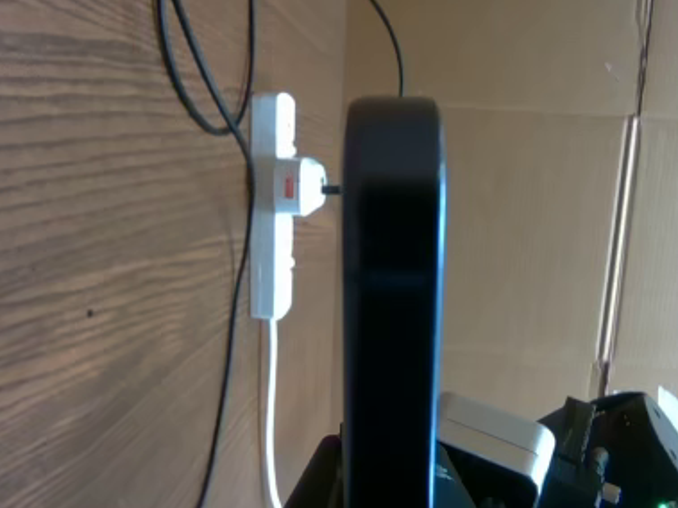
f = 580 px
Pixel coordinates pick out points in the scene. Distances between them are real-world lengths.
The Euclidean distance from the spot at (181, 192) to the spot at (417, 31) measures 60.8 cm.
Measured from the camera, the spot at (333, 310) is 93.4 cm away.
The spot at (417, 31) sits 88.0 cm from the camera.
The z-distance from the camera to the spot at (637, 169) is 84.2 cm.
The spot at (637, 169) and the spot at (333, 310) are 51.7 cm apart.
Comparing the spot at (351, 465) and the spot at (74, 276), the smaller distance from the camera belongs to the spot at (351, 465).
From the lens, the spot at (659, 58) is about 81.3 cm away.
